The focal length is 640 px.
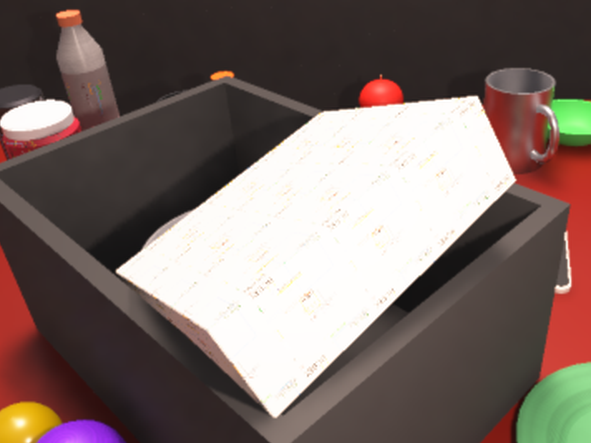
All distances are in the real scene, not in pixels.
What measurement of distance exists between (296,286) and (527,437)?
260 mm

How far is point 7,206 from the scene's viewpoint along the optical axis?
0.484 meters

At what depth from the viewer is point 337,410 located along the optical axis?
30.7 centimetres

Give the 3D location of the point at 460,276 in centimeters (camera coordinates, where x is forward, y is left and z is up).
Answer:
(37.1, -9.7, -3.2)

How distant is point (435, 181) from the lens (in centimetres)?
33.5

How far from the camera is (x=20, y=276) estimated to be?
1.852 ft

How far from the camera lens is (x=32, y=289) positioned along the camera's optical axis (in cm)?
55.2

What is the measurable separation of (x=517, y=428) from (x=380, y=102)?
1.751ft

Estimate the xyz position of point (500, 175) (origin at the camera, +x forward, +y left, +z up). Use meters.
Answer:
(0.358, -0.117, 0.026)

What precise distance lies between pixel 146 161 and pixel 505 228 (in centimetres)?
34.4

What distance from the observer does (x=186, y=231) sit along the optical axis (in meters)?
0.416

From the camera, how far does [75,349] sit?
52.9 centimetres

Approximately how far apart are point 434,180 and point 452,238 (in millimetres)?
35

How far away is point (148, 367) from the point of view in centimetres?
38.7
